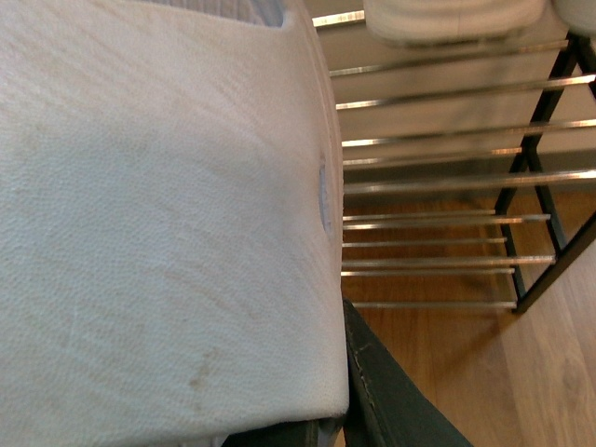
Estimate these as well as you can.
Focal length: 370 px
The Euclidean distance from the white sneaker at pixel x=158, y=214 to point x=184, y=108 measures 1.9 centimeters.
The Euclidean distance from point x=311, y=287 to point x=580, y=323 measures 67.3 centimeters.
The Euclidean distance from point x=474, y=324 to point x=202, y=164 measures 63.7 centimeters.
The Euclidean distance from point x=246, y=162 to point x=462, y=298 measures 64.1 centimeters.
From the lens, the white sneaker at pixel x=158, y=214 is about 5.9 centimeters away.
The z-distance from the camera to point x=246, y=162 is 6.4 centimeters.
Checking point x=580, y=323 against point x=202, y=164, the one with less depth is point x=202, y=164.
